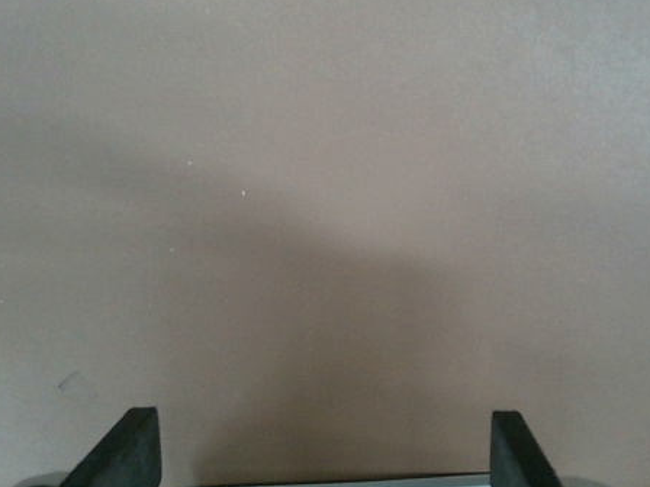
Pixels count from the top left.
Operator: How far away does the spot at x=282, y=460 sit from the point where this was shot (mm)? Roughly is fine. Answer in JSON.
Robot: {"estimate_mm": 409}
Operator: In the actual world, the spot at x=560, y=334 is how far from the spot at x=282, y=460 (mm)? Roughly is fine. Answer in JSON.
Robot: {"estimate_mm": 214}
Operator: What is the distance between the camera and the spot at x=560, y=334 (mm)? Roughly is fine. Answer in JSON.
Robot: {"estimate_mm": 364}
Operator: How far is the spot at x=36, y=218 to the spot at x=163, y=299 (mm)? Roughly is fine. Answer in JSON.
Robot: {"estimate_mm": 91}
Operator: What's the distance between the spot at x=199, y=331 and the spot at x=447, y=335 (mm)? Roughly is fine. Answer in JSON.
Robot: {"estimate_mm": 163}
